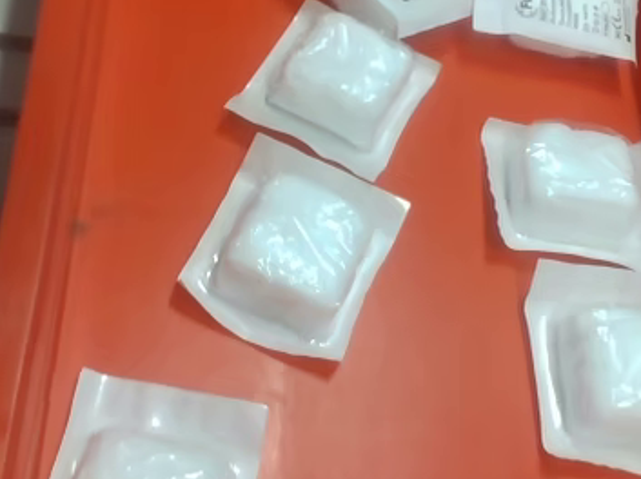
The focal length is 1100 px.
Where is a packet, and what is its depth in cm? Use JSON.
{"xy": [287, 256], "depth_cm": 41.8}
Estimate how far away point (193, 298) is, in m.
0.431
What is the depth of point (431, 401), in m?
0.429
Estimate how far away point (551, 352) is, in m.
0.447
